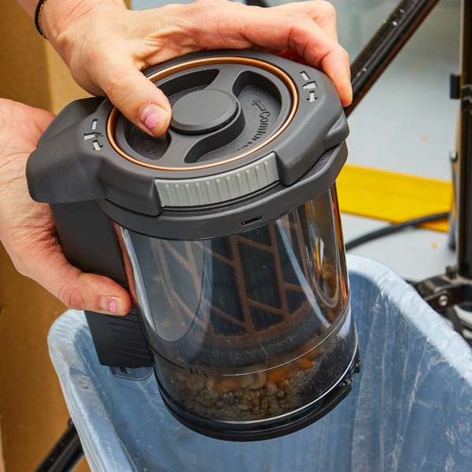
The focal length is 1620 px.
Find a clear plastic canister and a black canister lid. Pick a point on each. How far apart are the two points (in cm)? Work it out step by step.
Clear plastic canister: pixel (248, 313), depth ≈ 98.3 cm
Black canister lid: pixel (204, 147), depth ≈ 92.6 cm
Difference in the image plane ≈ 9.7 cm
Depth difference = 98.3 - 92.6 = 5.7 cm
Total distance = √(difference in the image plane² + depth difference²) = √(9.7² + 5.7²) = 11.3 cm
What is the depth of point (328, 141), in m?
0.923
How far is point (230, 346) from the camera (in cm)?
99.5
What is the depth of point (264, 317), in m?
0.988
